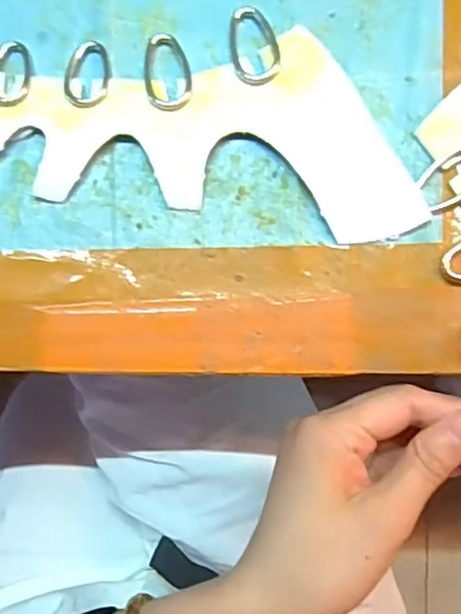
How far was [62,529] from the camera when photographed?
0.419 metres

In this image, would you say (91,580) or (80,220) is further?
(91,580)

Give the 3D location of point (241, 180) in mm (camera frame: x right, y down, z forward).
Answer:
(4, -53, 275)

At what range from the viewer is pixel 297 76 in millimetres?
275

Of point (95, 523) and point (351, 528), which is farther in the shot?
point (95, 523)

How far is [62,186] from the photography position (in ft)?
0.900

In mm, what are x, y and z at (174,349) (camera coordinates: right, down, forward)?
(-24, 19, 265)

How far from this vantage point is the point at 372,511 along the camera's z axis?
9.25 inches

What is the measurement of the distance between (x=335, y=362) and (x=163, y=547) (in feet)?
0.708

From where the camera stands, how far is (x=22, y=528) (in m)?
0.421

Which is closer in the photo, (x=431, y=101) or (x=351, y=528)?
(x=351, y=528)

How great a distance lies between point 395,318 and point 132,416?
202 mm

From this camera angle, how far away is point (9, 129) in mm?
274

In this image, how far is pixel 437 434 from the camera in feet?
0.816

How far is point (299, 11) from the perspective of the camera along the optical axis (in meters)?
0.281

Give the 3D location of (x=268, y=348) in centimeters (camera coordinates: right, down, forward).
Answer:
(1.6, 1.9, 26.6)

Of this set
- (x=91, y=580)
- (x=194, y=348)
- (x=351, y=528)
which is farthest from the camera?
(x=91, y=580)

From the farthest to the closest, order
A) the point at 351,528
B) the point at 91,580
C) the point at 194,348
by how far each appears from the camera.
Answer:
1. the point at 91,580
2. the point at 194,348
3. the point at 351,528

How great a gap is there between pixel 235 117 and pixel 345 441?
0.143m

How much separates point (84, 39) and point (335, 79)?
109 mm

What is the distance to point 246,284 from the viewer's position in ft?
0.885

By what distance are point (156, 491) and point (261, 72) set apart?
0.827 ft

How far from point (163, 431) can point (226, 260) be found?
0.539ft
